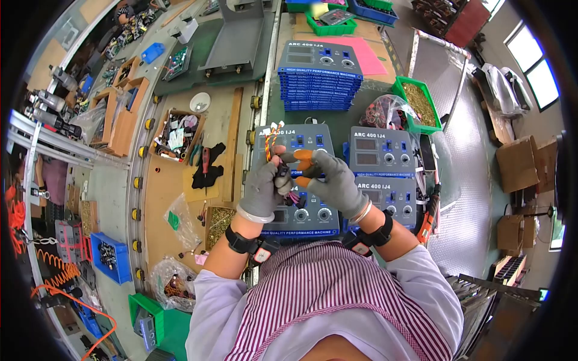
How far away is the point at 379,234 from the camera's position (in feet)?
0.953

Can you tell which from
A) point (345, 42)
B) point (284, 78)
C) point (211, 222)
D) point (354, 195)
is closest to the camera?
point (354, 195)

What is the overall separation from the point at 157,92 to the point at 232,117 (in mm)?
468

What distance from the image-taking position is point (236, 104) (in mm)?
710

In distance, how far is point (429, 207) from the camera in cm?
52.7

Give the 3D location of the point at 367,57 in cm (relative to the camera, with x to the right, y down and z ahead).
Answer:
(38.7, -58.4, 69.5)

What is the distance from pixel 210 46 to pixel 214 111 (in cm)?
37.9

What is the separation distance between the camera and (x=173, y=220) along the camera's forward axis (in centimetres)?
62.8

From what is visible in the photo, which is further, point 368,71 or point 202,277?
point 368,71

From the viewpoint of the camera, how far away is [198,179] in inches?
25.71

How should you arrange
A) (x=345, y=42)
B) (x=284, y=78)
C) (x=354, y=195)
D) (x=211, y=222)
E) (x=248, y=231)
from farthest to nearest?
(x=345, y=42) > (x=211, y=222) > (x=284, y=78) > (x=248, y=231) > (x=354, y=195)

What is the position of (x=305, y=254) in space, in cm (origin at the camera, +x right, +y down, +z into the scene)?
(4.2, 18.2, 41.2)

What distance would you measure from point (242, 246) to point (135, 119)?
2.769ft

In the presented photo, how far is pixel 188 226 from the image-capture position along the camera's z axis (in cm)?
61.4

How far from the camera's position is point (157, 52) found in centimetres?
72.0

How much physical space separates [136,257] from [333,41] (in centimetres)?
141.2

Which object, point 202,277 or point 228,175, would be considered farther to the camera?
point 228,175

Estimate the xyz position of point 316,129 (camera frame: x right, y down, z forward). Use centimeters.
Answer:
(8.2, -13.8, 50.8)

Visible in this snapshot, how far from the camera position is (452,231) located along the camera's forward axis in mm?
1254

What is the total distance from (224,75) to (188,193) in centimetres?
50.8

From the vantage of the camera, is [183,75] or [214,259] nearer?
[214,259]

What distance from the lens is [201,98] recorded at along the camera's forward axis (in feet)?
2.400

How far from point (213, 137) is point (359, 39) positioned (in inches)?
35.29
